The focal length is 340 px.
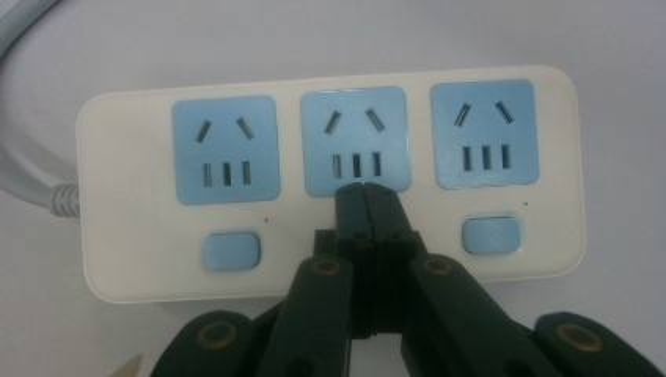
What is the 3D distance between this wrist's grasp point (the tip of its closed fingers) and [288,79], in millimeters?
65

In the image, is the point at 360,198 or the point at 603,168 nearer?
the point at 360,198

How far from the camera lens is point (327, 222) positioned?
11.0 centimetres

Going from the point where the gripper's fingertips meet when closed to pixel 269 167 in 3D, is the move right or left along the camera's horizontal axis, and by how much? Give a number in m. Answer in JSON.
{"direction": "left", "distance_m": 0.029}

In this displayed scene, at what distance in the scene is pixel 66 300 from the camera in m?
0.14

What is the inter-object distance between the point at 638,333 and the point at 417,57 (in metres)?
0.15

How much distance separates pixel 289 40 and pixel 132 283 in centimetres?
10.8

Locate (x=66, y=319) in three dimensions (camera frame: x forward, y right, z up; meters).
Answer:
(0.140, -0.110, -0.054)

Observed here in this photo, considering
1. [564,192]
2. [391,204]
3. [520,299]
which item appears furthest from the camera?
[520,299]

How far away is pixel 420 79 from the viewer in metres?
0.11

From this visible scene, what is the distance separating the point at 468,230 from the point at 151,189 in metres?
0.10

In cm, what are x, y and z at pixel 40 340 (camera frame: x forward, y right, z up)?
(14.0, -12.1, -6.3)

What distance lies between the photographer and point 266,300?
12.6 centimetres

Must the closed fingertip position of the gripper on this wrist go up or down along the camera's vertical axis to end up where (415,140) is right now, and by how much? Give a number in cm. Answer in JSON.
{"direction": "up", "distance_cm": 2.2}

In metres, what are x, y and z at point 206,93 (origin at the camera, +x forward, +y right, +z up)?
(0.111, -0.041, 0.031)

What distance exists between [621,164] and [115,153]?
194mm

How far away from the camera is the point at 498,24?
0.465 feet

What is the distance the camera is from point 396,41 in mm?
142

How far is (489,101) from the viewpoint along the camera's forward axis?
110mm

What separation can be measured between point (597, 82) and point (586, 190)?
4.6cm

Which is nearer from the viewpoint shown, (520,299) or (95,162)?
(95,162)

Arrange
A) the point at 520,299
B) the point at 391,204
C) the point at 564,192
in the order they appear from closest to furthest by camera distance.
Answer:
the point at 391,204
the point at 564,192
the point at 520,299

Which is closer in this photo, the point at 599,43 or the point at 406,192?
the point at 406,192

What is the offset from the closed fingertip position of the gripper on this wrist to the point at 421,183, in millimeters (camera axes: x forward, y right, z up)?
(-2, 20, 8)

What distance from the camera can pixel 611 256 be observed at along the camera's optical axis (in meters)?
0.14

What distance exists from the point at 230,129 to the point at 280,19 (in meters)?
0.06

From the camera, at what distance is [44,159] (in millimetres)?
140
